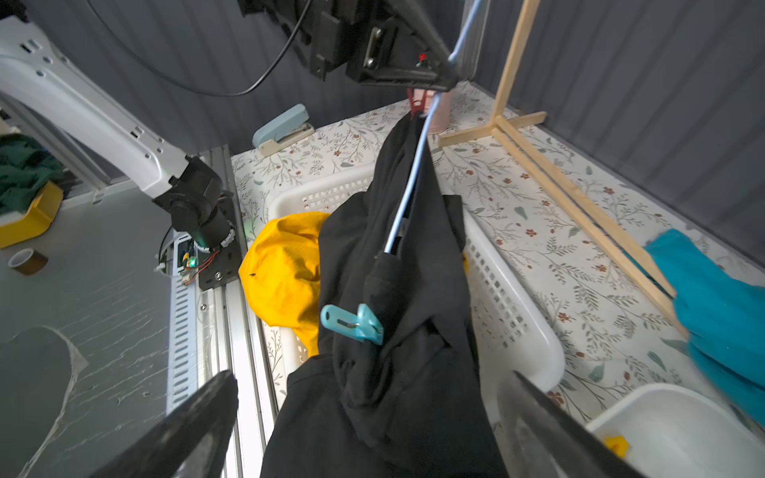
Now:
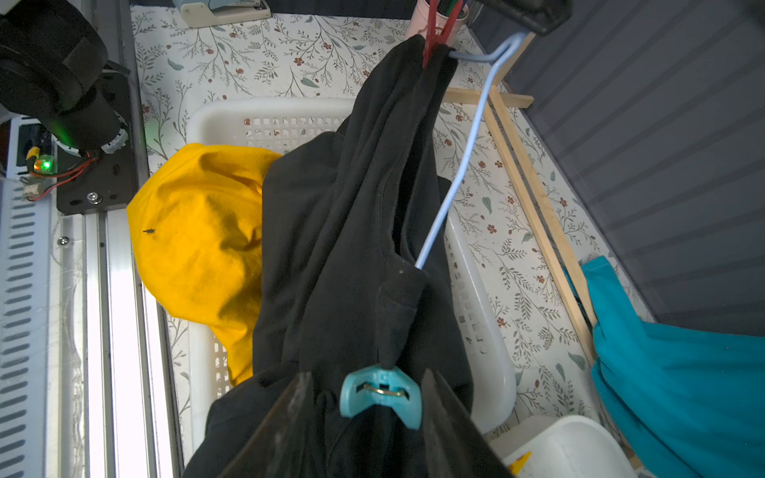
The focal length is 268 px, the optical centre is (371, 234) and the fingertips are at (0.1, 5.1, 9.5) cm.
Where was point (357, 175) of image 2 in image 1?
[376, 214]
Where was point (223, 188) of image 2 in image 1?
[293, 242]
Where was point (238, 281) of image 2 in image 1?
[309, 298]
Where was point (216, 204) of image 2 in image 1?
[290, 251]
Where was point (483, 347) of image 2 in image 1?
[526, 327]
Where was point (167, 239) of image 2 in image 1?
[263, 278]
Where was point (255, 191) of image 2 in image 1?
[314, 242]
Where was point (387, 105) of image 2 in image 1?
[395, 161]
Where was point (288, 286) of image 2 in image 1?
[337, 297]
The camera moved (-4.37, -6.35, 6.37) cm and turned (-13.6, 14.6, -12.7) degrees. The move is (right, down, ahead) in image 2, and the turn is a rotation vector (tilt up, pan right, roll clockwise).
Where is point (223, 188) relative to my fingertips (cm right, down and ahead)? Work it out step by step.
Same point in image 1: (293, 242)
Lens distortion: small, but non-square pixels can throw off triangulation
Estimated depth ≈ 24.6 cm
Right of the camera ≈ -13.5 cm
Down from the camera ≈ -4.0 cm
Offset = (right, down, depth) − fingertips = (-13.5, -4.0, 24.6) − (0.1, 5.1, 9.5) = (-13.6, -9.1, 15.1) cm
Would the fingertips close on that exact spot? no
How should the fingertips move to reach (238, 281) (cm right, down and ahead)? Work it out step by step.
Same point in image 1: (309, 298)
Lens distortion: small
Corrected for the turn = (309, 298) rotated by (13.6, -14.6, 12.7) degrees = (227, 212)
Disparity in y = 212 − 281 = -69 px
Pixels from centre = 212 − 234 = -22 px
Depth = (focal length × move down − pixels from centre × move ahead) ÷ disparity = (268 × (-6.35) − (-22) × 6.37) ÷ (-69) = (-1701.8 − (-140.14)) ÷ (-69) = -1561.66 ÷ (-69) = 22.6 cm
Right of the camera ≈ -11.1 cm
Down from the camera ≈ 3.7 cm
Offset = (right, down, depth) − fingertips = (-11.1, 3.7, 22.6) − (0.1, 5.1, 9.5) = (-11.2, -1.4, 13.1) cm
Would the fingertips close on that exact spot? no
